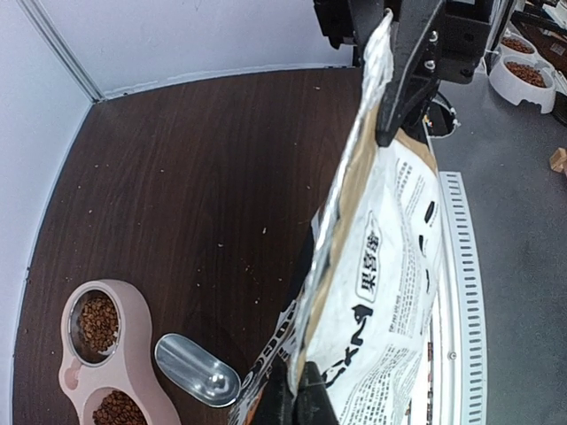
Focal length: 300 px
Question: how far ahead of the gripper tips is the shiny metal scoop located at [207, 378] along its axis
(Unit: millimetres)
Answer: 152 mm

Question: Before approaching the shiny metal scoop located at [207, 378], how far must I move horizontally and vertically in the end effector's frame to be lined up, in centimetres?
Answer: 10.6 cm to the left / 22.4 cm down

